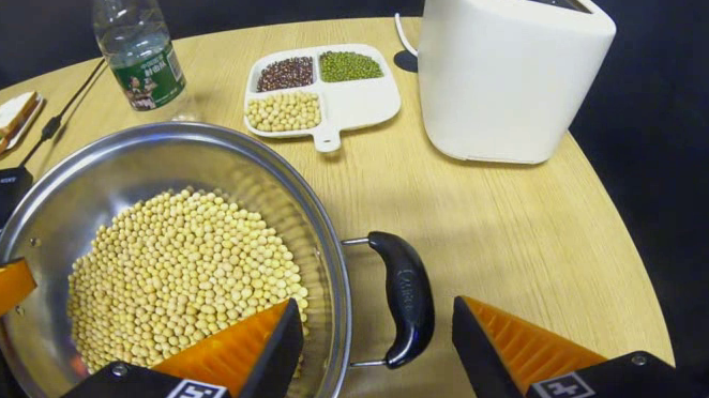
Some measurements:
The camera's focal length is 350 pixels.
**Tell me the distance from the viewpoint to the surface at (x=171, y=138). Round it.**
Its depth is about 21 cm.

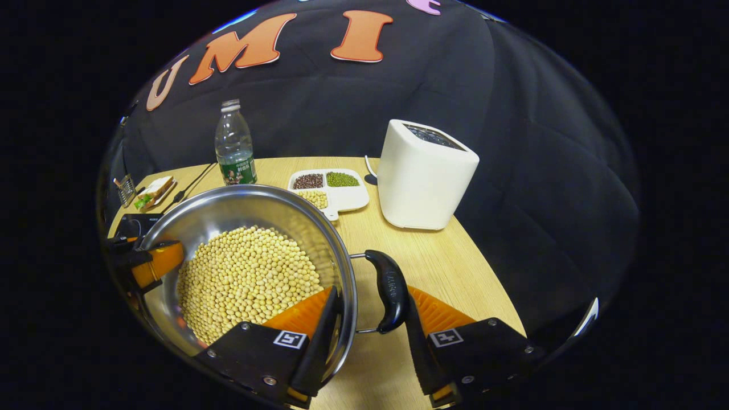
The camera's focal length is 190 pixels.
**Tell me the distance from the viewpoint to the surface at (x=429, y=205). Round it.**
Its depth is about 26 cm.

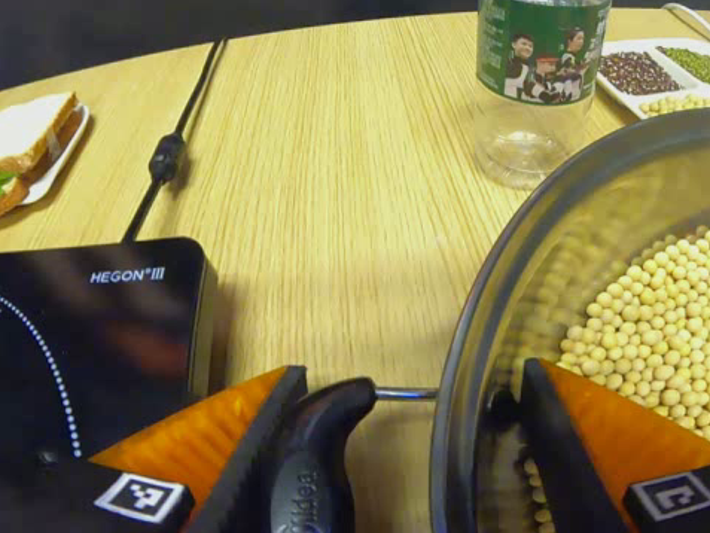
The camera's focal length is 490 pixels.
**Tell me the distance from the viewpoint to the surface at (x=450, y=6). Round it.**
Its depth is about 42 cm.

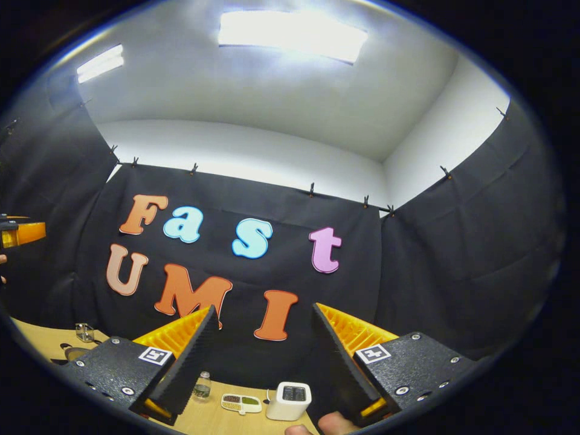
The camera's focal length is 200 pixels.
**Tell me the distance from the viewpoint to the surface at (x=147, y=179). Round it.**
Its depth is about 102 cm.

